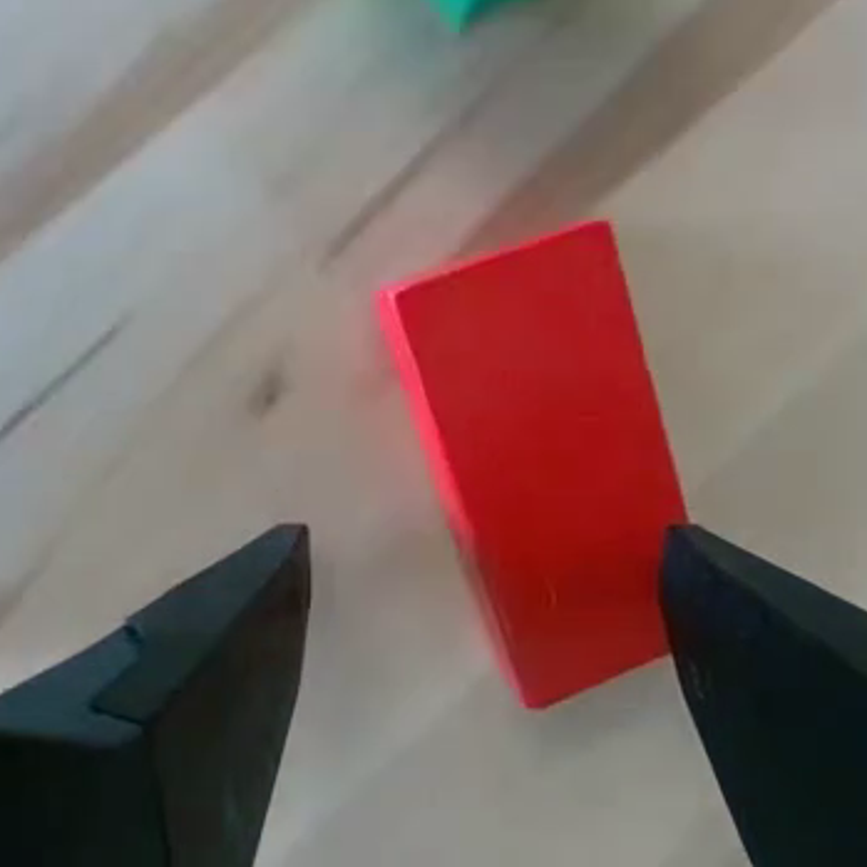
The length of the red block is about 5.7 cm.
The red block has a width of 2.9 cm.
